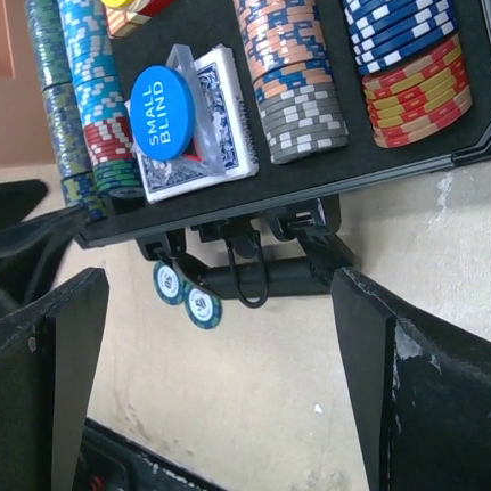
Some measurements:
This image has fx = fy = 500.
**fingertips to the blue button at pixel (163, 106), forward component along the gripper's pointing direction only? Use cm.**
12.9

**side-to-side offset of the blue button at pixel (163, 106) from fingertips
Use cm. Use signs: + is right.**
-3.0

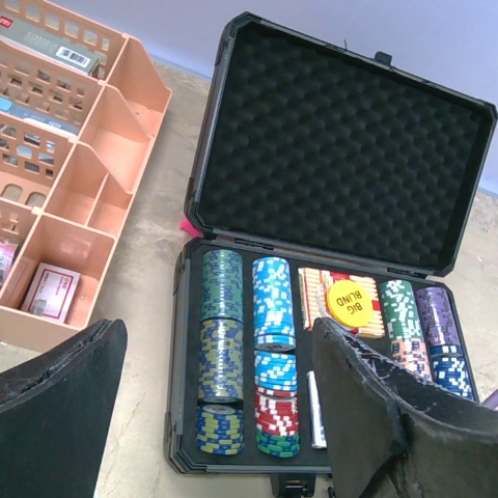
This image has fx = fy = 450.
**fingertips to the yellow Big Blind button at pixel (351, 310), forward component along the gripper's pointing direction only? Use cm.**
17.0

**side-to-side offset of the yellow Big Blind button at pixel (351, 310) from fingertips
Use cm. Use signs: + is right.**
11.6

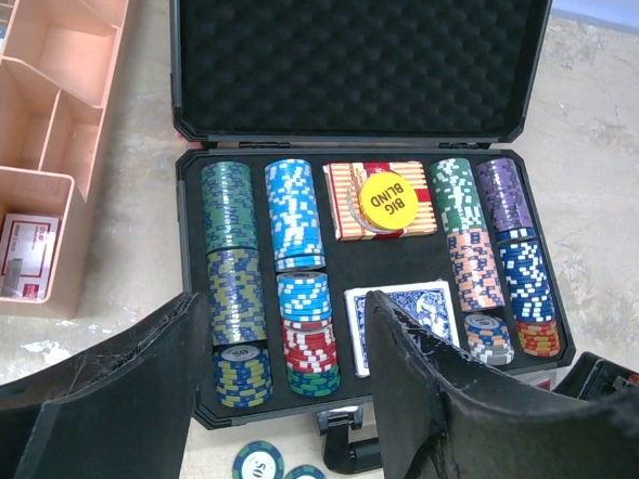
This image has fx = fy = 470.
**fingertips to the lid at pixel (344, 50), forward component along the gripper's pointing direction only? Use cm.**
29.5

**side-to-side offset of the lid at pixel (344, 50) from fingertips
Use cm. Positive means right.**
3.9

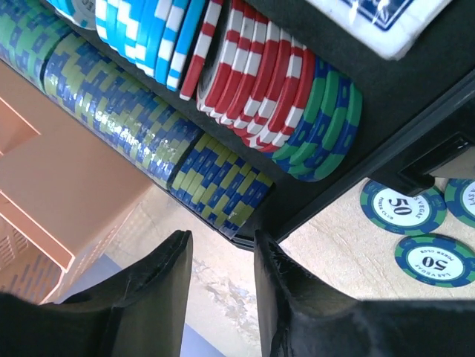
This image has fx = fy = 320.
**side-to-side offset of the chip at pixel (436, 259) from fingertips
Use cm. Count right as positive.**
11.4

